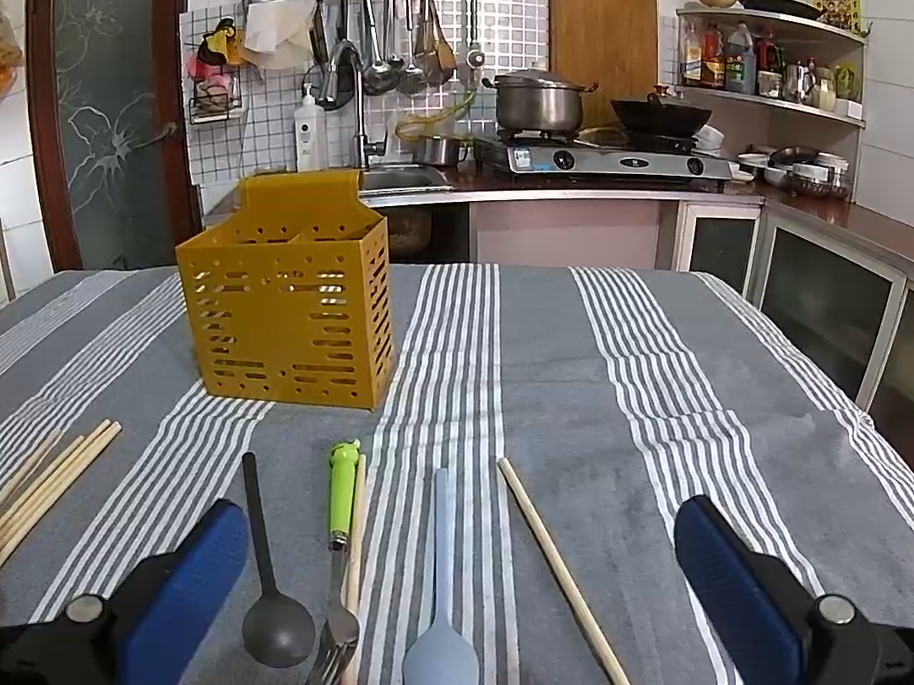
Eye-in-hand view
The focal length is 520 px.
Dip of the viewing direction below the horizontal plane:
27 deg
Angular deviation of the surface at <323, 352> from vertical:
1 deg
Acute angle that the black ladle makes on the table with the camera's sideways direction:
62 deg
